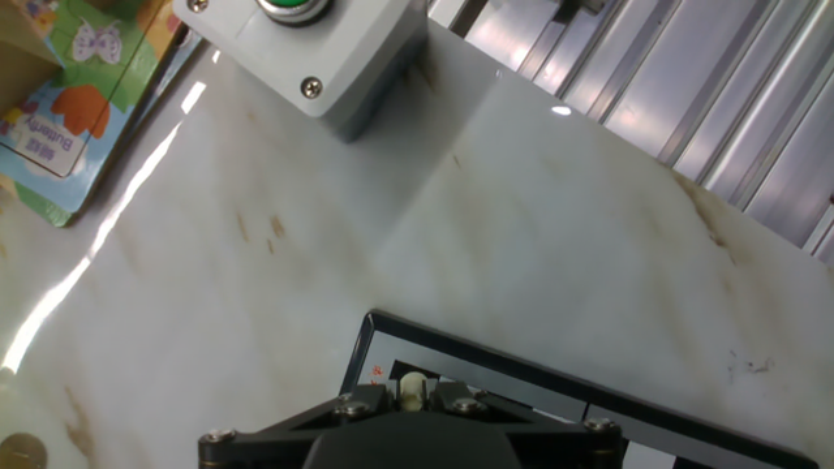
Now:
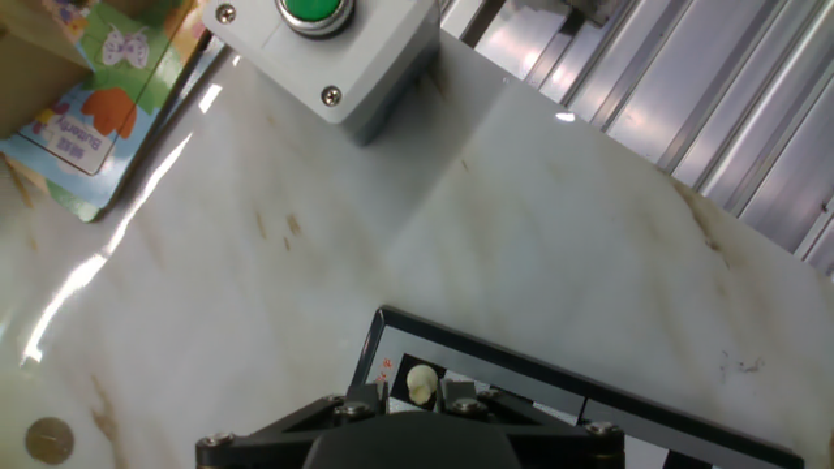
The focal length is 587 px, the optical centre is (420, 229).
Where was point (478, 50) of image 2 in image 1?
[469, 40]
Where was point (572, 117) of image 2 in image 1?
[568, 111]
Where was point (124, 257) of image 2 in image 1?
[101, 264]
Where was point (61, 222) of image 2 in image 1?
[32, 227]
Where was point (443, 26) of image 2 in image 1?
[431, 15]
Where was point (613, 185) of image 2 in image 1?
[611, 180]
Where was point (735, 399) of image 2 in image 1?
[743, 402]
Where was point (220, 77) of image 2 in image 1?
[198, 73]
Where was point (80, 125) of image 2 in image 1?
[50, 125]
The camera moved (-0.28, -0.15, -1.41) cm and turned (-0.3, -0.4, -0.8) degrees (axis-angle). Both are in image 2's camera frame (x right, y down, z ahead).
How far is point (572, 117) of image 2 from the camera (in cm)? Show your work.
Same point in image 1: (568, 111)
Lens distortion: small
Without the rotation = (568, 111) rotated by (0.3, 0.4, 0.8) degrees = (574, 110)
Disparity in y = 110 - 117 = -7 px, too small to triangulate
Depth by eye ≈ 30.0 cm
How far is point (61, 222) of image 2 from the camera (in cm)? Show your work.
Same point in image 1: (32, 227)
Lens distortion: small
Without the rotation = (32, 227) rotated by (0.3, 0.4, 0.8) degrees = (38, 219)
Disparity in x = 38 - 61 = -23 px
Pixels from centre = 38 - 420 = -382 px
Depth = (focal length · move right - pixels from centre · move ahead) / disparity = (587 · (-0.28) - (-382) · (-1.41)) / (-23) = (-164.36 - 538.62) / (-23) = -702.98 / (-23) = 30.6 cm
